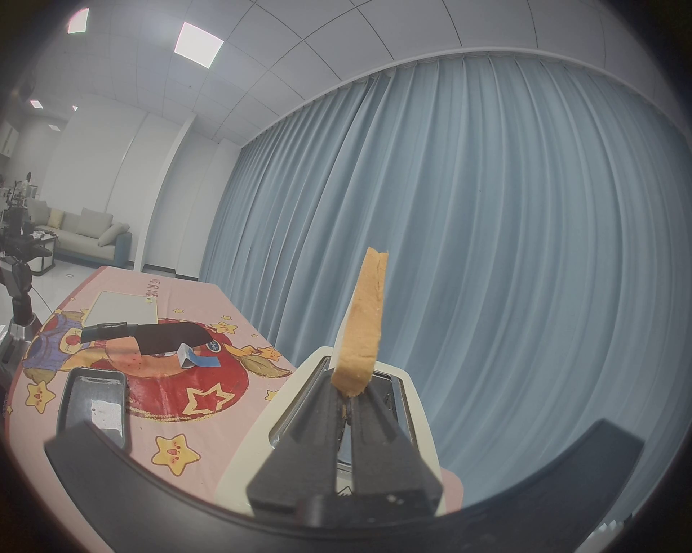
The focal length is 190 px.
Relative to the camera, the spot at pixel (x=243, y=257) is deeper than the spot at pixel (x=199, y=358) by 150 cm.
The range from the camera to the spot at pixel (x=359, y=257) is 94 cm.
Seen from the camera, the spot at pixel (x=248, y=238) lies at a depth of 181 cm.
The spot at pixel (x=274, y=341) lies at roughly 124 cm from the camera.
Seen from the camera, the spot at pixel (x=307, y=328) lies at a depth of 107 cm.
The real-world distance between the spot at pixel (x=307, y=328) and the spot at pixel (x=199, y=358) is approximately 78 cm.
